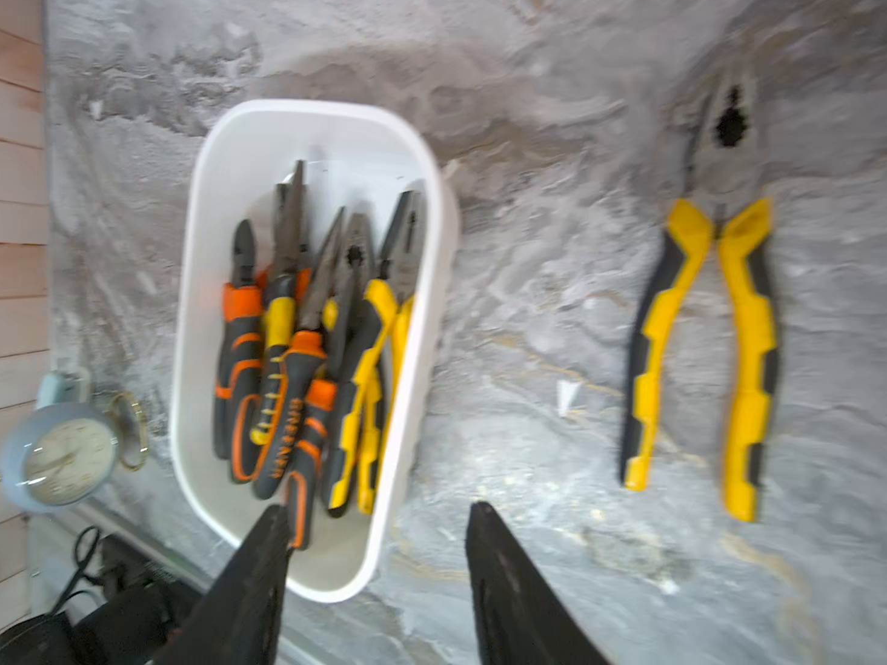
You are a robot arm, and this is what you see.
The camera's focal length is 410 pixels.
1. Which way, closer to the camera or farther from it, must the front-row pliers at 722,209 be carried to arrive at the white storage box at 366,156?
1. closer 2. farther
2. farther
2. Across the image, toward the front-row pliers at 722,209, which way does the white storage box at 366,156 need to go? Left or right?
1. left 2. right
2. right
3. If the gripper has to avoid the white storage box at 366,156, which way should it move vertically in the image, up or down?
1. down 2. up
1. down
